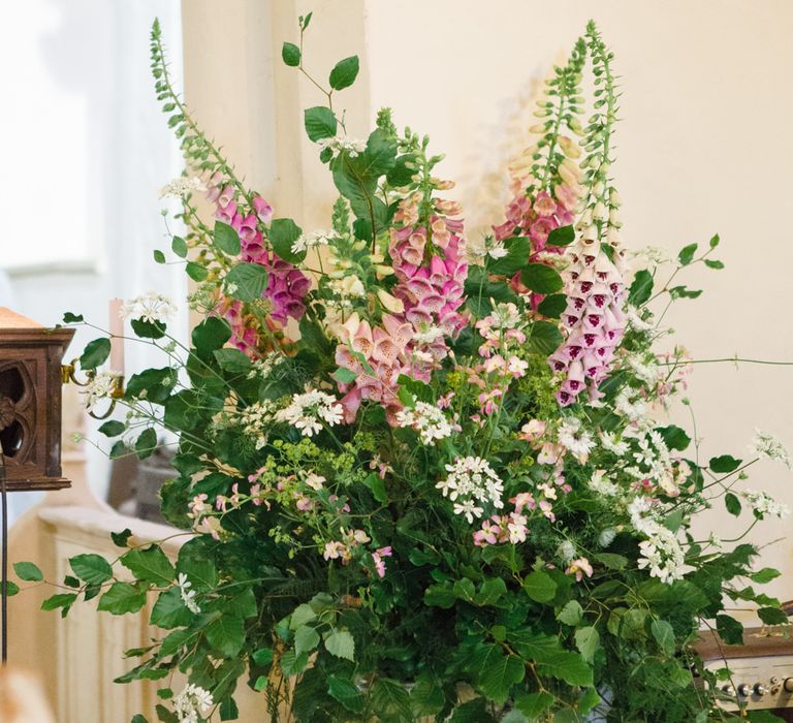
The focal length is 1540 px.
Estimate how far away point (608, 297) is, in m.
2.071
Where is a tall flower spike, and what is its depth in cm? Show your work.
Position in the image: (593, 251)
Edge pixels: (590, 397), (596, 28)
Apparent size = sqrt((596 - 590)^2 + (397 - 28)^2) = 369 px
Real size: about 50.0 cm
Distance from the camera = focal length * real size / apparent size = 1540 * 50.0 / 369 = 208.7 cm
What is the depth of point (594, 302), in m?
2.070
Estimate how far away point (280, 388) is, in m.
2.104
